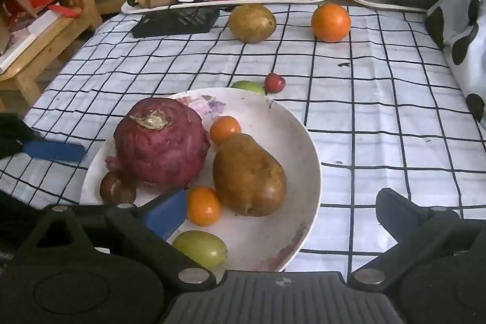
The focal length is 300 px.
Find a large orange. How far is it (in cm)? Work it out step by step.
Pixel: (329, 21)
Edges: (330, 3), (330, 42)
Apparent span = 42 - 3 = 39 px
Actual span ≈ 5.0 cm
Distance from the camera = focal length · actual span / apparent span = 300 · 5.0 / 39 = 38.5 cm
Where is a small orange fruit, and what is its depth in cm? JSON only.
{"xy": [205, 209], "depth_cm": 20.4}
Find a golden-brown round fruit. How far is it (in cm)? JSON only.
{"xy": [251, 23], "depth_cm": 36.7}
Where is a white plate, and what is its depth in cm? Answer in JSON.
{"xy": [258, 243], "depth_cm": 20.2}
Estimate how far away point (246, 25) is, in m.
0.37
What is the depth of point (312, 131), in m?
0.28
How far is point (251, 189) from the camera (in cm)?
19.9
